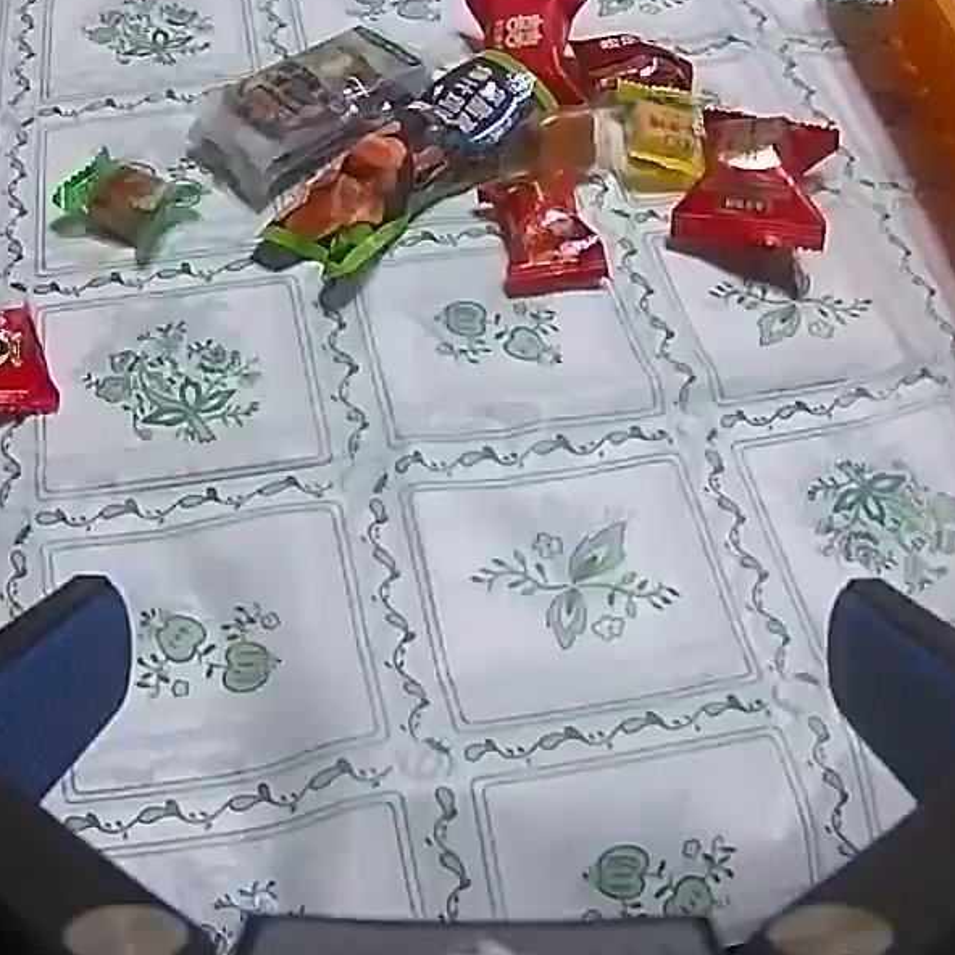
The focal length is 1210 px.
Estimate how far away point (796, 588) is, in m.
0.326
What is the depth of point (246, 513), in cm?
32.6
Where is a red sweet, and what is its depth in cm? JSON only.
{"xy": [5, 381], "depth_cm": 33.5}
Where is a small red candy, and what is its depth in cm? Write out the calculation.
Position in the image: (552, 250)
Edges: (528, 178), (561, 291)
Apparent size = sqrt((561 - 528)^2 + (291 - 178)^2) = 118 px
True size: about 3.9 cm
Depth = focal length * true size / apparent size = 1210 * 3.9 / 118 = 40.0 cm
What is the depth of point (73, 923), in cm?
6.0
